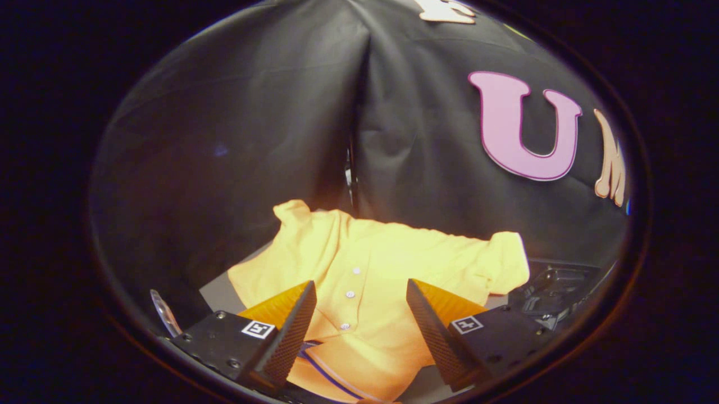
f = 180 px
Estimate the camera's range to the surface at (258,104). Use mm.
The surface at (258,104) sits about 277mm away.
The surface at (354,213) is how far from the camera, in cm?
61.5cm, roughly.
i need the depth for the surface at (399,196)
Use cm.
Roughly 50.0cm.
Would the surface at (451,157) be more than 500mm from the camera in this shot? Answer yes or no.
no
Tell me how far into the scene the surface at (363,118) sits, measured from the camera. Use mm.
The depth is 418mm.
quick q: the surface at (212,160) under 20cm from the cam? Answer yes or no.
no
